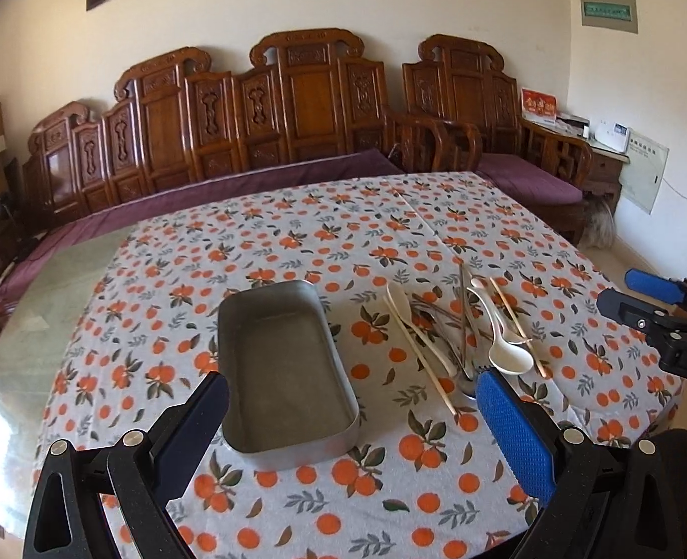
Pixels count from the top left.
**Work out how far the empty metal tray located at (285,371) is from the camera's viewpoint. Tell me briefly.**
Roughly 335 mm from the viewpoint.

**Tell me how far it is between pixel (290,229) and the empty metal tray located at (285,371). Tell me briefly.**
~331 mm

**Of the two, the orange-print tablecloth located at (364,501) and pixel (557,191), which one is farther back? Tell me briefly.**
Pixel (557,191), by depth.

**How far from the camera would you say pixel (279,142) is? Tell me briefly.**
About 1271 mm.

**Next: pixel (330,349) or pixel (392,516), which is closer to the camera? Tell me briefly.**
That would be pixel (392,516).

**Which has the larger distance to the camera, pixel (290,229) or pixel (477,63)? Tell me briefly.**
Pixel (477,63) is further.

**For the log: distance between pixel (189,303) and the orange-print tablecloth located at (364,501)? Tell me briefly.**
Around 373 mm, point to point.

